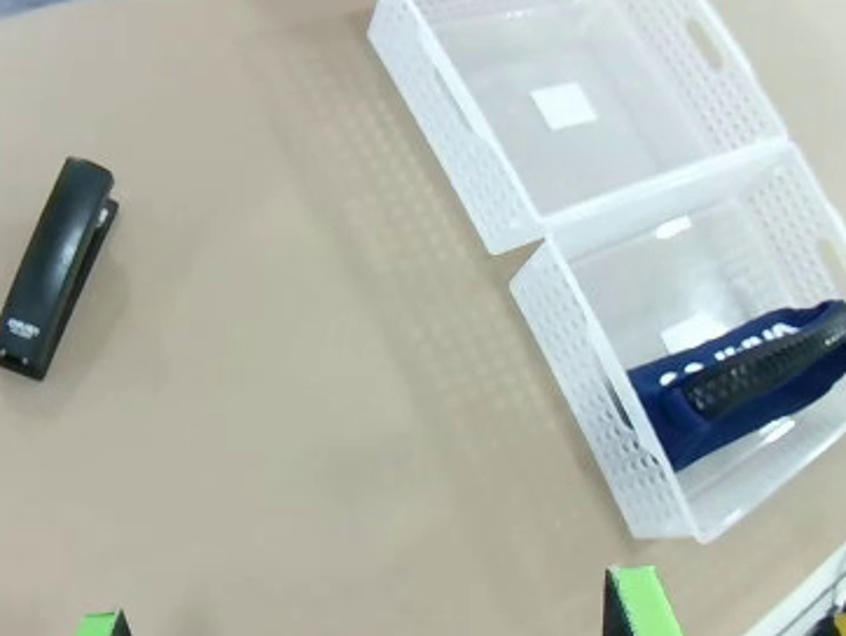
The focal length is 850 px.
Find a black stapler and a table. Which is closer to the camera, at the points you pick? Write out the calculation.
Black stapler: at (52, 263), depth ~ 43.1 cm
Table: at (323, 475), depth ~ 49.0 cm
Compare the depths: 43.1 < 49.0
Closer: black stapler
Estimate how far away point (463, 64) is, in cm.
60.9
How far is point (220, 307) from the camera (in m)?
0.503
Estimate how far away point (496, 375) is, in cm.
54.0
